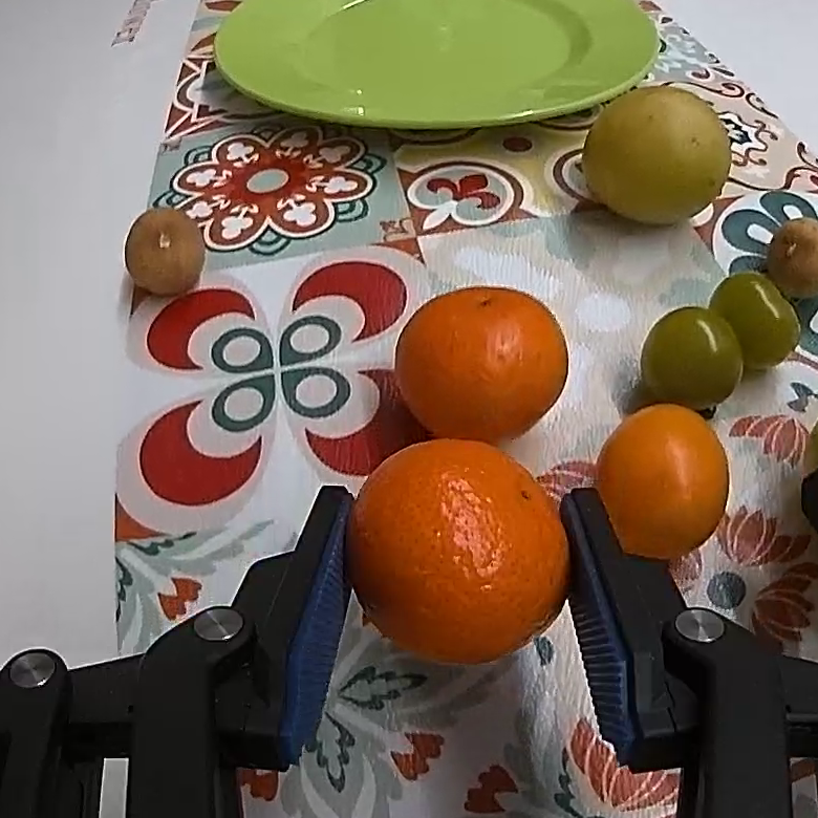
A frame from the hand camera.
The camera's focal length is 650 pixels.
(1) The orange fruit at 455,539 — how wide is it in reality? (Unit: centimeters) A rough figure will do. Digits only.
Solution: 4
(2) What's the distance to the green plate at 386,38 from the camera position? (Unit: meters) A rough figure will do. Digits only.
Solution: 0.30
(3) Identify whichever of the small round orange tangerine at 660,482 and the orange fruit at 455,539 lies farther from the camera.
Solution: small round orange tangerine
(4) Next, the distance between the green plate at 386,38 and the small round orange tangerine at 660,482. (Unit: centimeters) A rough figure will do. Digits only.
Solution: 27
